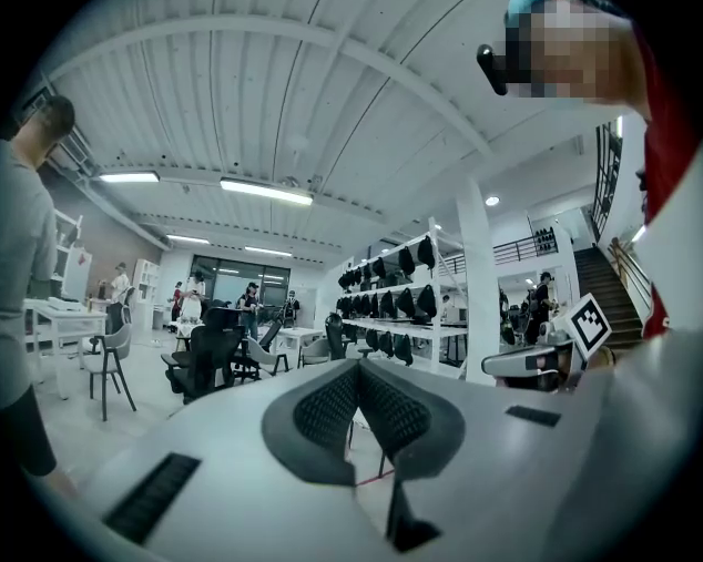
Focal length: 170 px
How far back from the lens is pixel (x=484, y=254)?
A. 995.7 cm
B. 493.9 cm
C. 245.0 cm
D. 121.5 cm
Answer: D
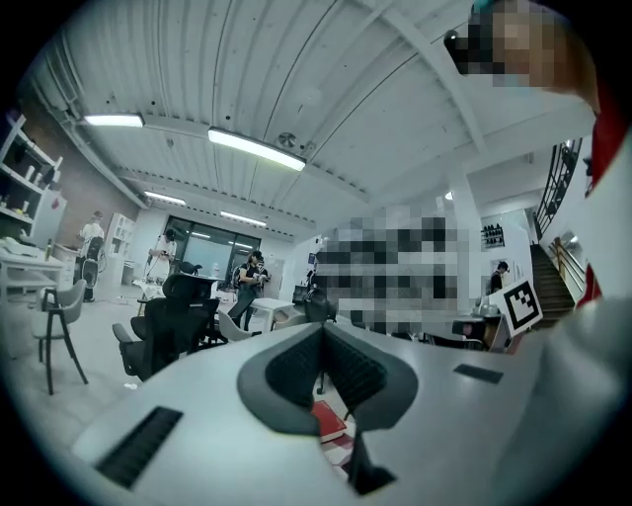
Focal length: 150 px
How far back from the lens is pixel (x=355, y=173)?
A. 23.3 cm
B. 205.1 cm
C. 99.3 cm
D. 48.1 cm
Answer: B
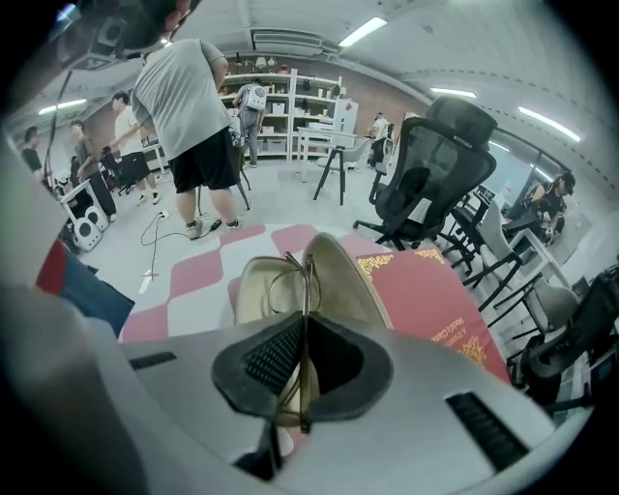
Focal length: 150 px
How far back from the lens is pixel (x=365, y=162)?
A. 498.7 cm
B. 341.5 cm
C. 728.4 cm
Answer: B
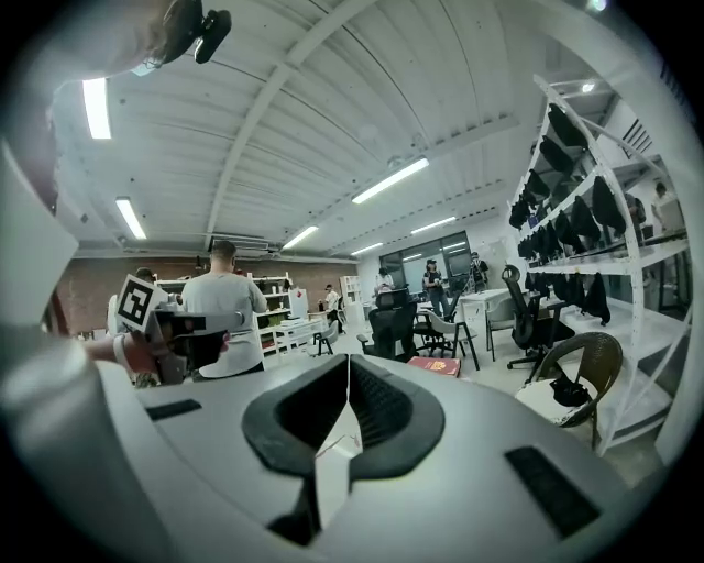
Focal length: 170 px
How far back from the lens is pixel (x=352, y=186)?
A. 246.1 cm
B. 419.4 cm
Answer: A
